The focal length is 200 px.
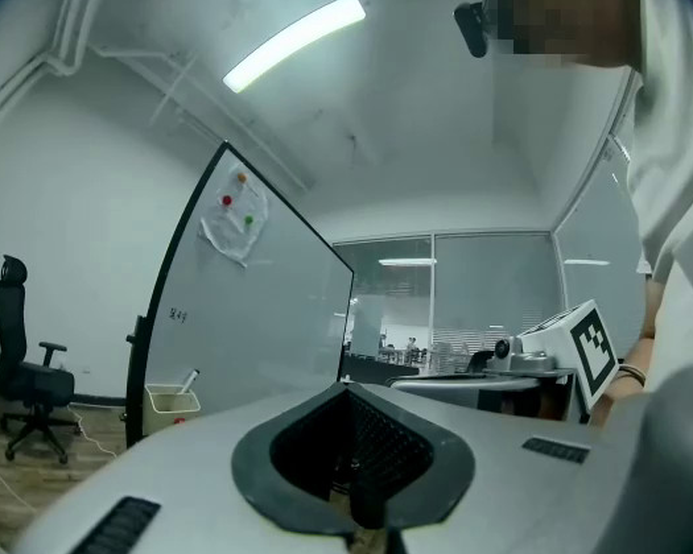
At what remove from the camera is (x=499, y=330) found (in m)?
1.51

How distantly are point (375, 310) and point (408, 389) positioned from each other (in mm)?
2021

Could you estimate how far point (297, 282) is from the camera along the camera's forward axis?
91.5cm

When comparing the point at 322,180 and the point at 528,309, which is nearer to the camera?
the point at 528,309

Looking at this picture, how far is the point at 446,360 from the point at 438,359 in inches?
2.89

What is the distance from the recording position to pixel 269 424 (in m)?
0.06

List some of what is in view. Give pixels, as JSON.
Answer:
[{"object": "bin", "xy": [169, 404]}]

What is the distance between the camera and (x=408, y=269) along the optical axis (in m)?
2.06

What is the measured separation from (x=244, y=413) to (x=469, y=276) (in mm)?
2108

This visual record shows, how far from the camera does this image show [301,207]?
3.08 metres

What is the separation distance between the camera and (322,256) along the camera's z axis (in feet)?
3.69

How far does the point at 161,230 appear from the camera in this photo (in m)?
1.65

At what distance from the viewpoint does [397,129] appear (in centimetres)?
214.3

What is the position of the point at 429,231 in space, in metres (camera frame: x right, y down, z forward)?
(0.906, -0.502, 2.066)

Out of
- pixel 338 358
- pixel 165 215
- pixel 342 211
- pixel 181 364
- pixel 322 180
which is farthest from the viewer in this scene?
pixel 322 180

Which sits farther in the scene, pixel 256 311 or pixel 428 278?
pixel 428 278

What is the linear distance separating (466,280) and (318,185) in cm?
258.8

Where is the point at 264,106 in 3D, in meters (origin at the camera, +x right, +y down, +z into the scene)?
(-1.004, -2.146, 1.951)
